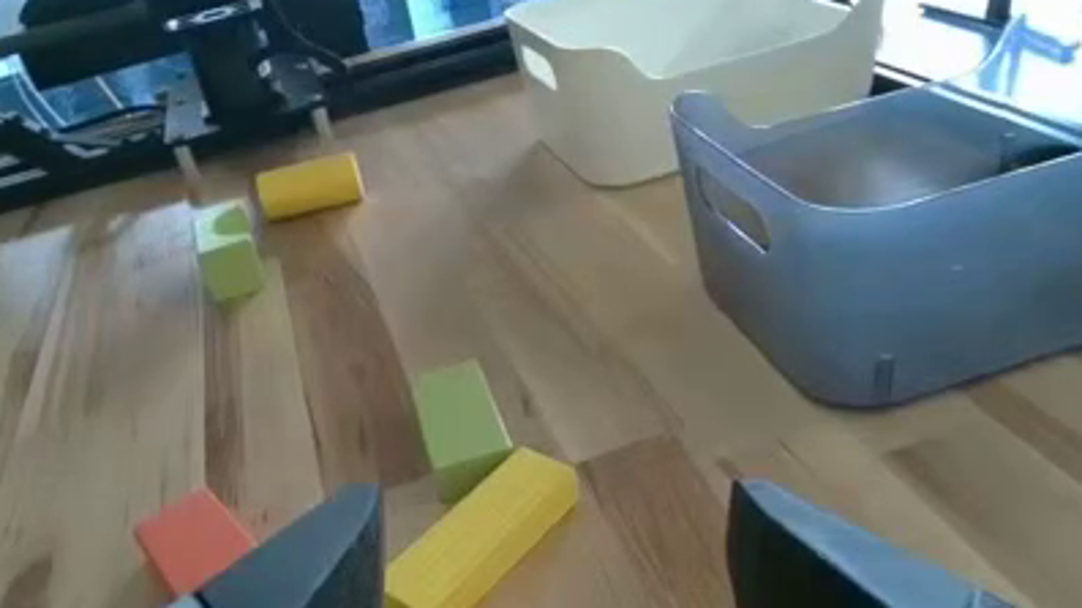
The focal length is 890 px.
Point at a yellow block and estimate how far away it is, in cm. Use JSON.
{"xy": [494, 527], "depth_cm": 28.0}
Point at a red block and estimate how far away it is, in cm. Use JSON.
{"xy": [197, 541], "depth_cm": 29.7}
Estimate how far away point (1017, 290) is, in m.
0.287
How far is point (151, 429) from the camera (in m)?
0.388
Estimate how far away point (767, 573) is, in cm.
9.4
